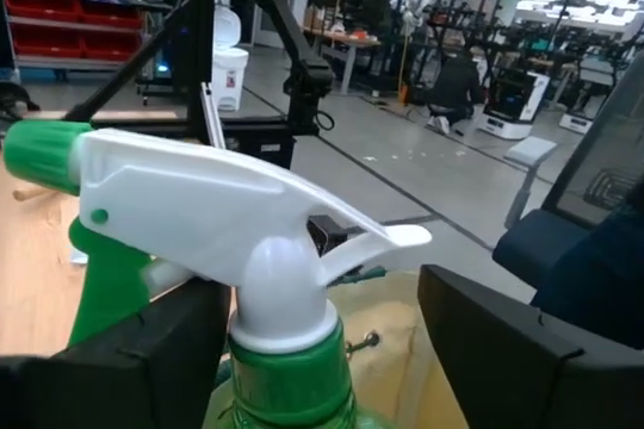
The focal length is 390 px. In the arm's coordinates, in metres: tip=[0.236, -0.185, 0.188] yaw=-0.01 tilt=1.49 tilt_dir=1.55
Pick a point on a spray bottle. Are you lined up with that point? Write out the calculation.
Spray bottle: at (255, 286)
Where the gripper would land if lowered vertically: (328, 285)
Gap right in the picture ≈ -0.020 m
Gap up in the picture ≈ -0.015 m
Picture right, in the arm's axes = (cos(yaw), sin(yaw)) = (cos(-0.01), sin(-0.01)) = (1.000, -0.010)
Picture up, in the arm's axes = (-sin(yaw), cos(yaw)) = (0.010, 1.000)
Move = gap right * picture right + gap up * picture up = -0.020 * (1.000, -0.010) + (-0.015) * (0.010, 1.000) = (-0.020, -0.015) m
Goal = tip + move = (0.236, -0.185) + (-0.020, -0.015) = (0.216, -0.200) m
Distance to move = sqrt((-0.020)^2 + (-0.015)^2) = 0.025 m
Lined up (within 0.02 m)? 0.025 >= 0.02, so no
